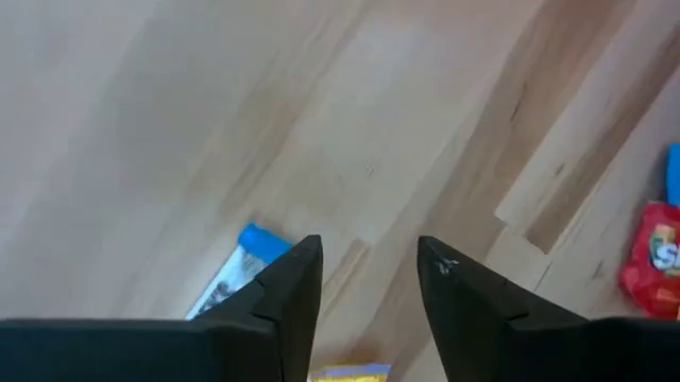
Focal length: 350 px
<question>How should I move — left/right, up/down — so the gripper aims at the red pack?</question>
<answer>right: 0.165 metres; down: 0.054 metres</answer>
<question>How far to go forward till I'm level with the red pack?</question>
<answer>0.071 metres</answer>
